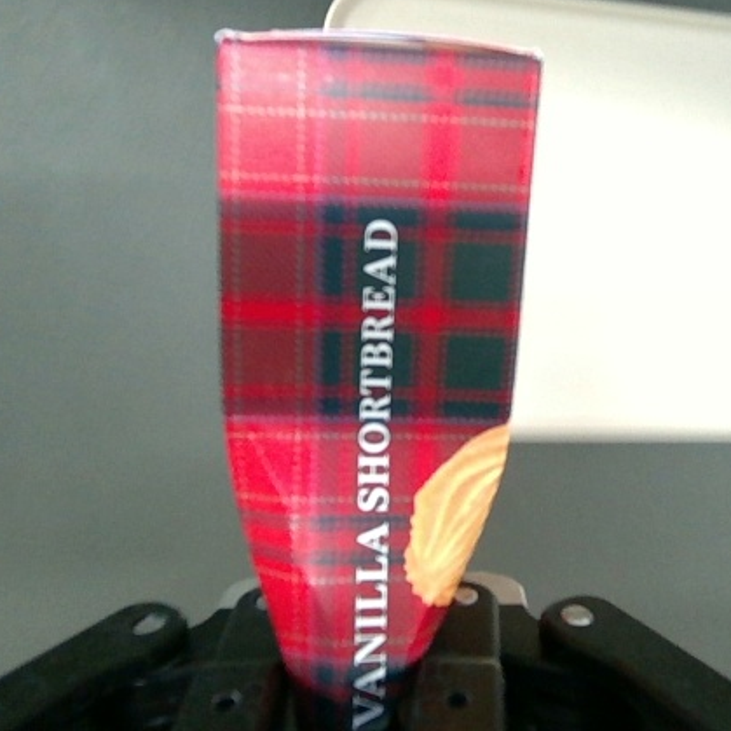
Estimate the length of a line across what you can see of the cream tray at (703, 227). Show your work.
Actual size ≈ 27.6 cm
Opposite edges: (574, 442), (630, 5)
Apparent size = √((630 - 574)² + (442 - 5)²) = 441 px
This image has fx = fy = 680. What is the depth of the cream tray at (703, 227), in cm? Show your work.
Distance from the camera = focal length × actual size / apparent size = 680 × 27.6 / 441 = 42.6 cm
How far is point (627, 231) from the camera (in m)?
0.430
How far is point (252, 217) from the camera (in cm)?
8.1
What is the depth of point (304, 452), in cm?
8.7
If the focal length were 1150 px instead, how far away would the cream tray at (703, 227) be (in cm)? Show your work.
Distance from the camera = focal length × actual size / apparent size = 1150 × 27.6 / 441 = 72.0 cm
